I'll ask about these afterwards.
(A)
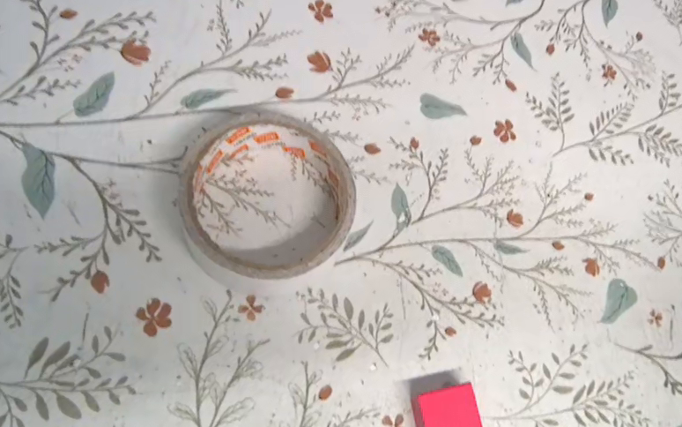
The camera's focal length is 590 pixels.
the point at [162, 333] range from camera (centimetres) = 30.5
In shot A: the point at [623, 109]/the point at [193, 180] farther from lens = point at [623, 109]
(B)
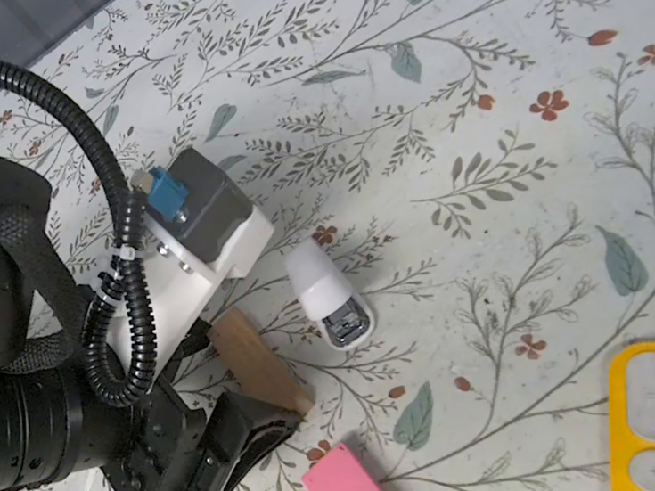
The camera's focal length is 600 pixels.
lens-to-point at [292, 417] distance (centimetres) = 31.3
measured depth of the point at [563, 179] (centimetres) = 34.4
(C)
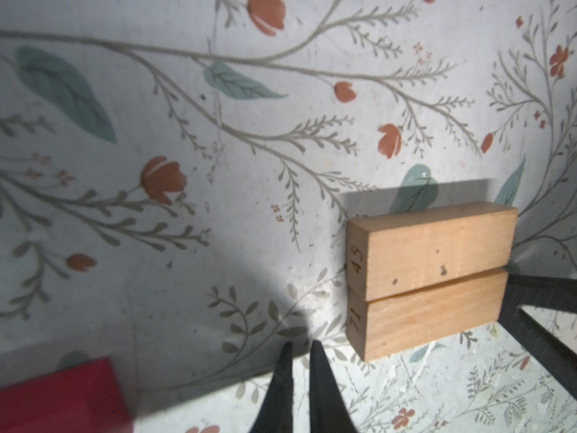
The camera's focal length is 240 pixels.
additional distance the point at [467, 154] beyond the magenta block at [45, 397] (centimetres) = 3.5
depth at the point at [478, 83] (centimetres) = 9.5
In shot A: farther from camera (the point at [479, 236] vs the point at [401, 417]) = point at [479, 236]
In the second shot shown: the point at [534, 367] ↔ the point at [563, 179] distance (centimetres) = 9.2
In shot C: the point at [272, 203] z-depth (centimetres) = 8.2
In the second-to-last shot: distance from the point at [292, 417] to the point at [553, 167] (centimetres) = 17.6
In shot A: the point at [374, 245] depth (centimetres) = 34.0
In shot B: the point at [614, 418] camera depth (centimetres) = 27.8
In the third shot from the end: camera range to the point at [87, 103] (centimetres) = 35.3
